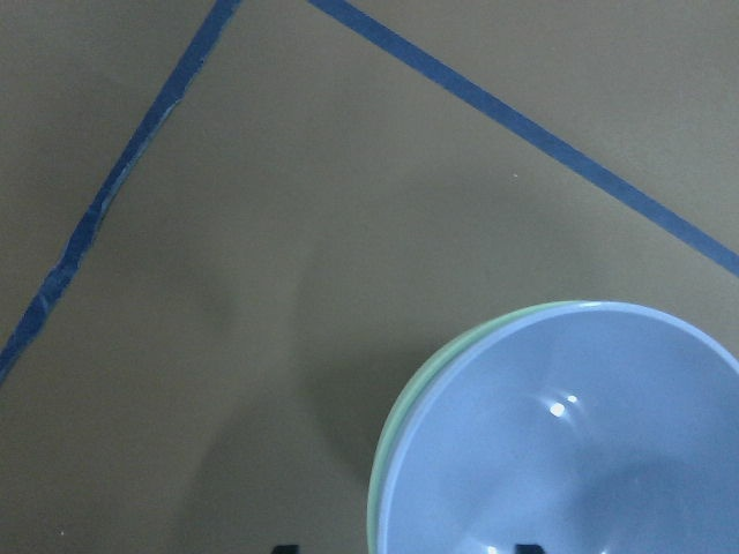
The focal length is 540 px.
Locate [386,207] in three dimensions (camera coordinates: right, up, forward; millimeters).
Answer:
(7, 34, 247)

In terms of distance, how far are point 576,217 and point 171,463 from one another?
0.717 feet

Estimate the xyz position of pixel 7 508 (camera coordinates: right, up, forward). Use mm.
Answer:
(-153, -96, 225)

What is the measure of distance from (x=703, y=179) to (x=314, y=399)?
0.221 metres

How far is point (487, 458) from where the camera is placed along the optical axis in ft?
0.772

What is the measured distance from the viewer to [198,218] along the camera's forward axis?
236 millimetres

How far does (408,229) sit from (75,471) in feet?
0.588

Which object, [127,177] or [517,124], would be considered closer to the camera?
[127,177]

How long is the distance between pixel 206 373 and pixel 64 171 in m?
0.106

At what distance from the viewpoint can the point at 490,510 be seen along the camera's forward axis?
235 millimetres

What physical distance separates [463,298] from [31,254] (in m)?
0.191

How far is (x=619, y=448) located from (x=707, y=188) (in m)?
0.139

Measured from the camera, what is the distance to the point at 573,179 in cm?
26.0

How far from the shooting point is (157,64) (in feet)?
0.774

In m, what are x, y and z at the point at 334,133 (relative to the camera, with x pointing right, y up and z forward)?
(-0.016, 0.067, 0.244)

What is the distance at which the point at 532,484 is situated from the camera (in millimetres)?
238

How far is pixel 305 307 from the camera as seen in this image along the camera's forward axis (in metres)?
0.242

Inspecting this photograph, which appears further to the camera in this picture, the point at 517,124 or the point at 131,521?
the point at 517,124

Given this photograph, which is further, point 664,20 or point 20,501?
point 664,20

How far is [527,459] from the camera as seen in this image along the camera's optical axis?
23.8 centimetres

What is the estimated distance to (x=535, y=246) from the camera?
0.257 metres
